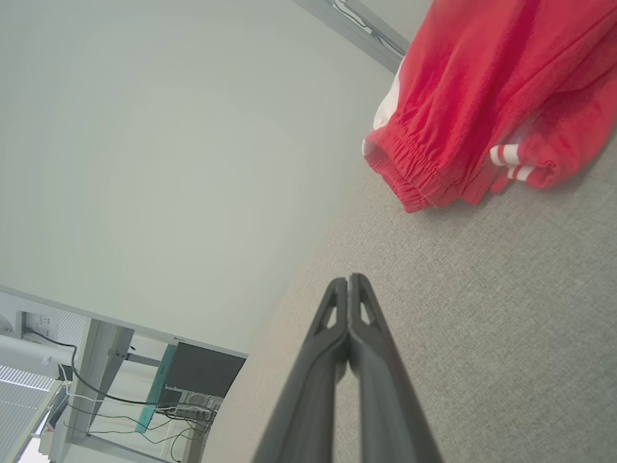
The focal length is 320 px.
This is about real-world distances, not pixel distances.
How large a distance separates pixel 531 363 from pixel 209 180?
2.318 feet

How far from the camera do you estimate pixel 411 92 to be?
0.220m

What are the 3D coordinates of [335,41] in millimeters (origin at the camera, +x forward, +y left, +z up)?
(617, -55, 376)

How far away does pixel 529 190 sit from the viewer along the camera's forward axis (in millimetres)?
170

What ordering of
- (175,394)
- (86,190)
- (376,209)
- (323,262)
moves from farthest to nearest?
(175,394) → (86,190) → (323,262) → (376,209)

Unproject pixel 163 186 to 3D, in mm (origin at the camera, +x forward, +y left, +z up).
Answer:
(743, 320, 101)

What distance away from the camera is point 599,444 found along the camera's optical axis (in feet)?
0.352

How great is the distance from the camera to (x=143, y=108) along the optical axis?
0.670 meters

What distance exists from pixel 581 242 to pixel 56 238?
0.969 meters

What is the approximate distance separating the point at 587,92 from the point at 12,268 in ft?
3.599

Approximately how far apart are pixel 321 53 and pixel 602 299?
0.643m

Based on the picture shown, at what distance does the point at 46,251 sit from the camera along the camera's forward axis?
803 millimetres

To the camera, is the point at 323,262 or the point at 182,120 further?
the point at 182,120

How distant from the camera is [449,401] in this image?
17.1cm

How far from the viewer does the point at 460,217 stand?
8.36 inches

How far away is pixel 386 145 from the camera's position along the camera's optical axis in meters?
0.219

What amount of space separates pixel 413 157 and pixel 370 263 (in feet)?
0.435

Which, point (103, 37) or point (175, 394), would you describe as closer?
point (103, 37)

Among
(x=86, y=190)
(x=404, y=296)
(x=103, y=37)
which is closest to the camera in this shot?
(x=404, y=296)

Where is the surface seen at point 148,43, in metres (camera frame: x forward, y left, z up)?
(0.616, 0.297, 0.352)

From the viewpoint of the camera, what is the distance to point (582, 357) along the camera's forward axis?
4.80 inches

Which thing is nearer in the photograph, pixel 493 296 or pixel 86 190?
pixel 493 296

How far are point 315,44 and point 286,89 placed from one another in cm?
10.3
